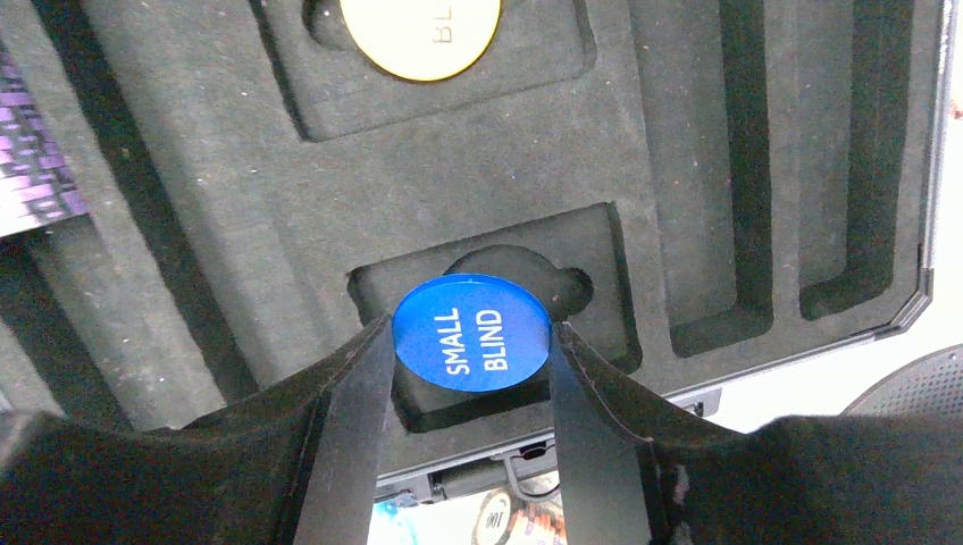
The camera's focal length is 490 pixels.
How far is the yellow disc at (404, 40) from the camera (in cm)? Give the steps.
True size ≈ 4.2 cm
Edges: (354, 40), (490, 40)
Size in pixels = 490 − 354 = 136 px
Depth = focal length × true size ÷ size in pixels = 490 × 4.2 ÷ 136 = 15.1 cm
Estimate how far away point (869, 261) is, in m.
0.195
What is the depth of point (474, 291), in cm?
13.6
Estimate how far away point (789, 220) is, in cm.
17.0
